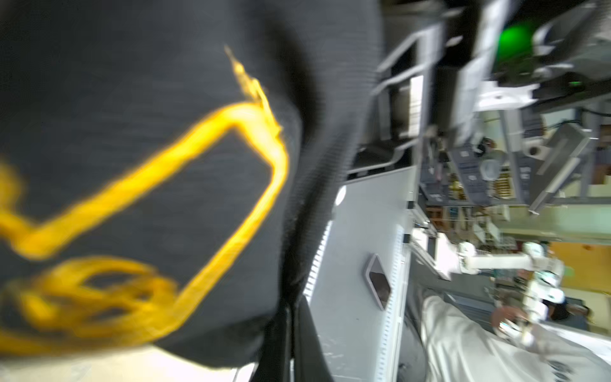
The surface at (x=402, y=53) and the surface at (x=464, y=264) sit about 109 cm from each other.
The 3D distance between the surface at (x=471, y=337) and the surface at (x=514, y=370) comes to 11 cm.
Of the surface at (x=395, y=273) and the surface at (x=402, y=53), the more remote from the camera is the surface at (x=395, y=273).
Measured from the camera, the closer of the surface at (x=514, y=370) and the surface at (x=453, y=112) is the surface at (x=453, y=112).
Given the surface at (x=471, y=337) and the surface at (x=309, y=335), the farther one from the lens is the surface at (x=471, y=337).
The depth at the surface at (x=464, y=264) is 88 cm.
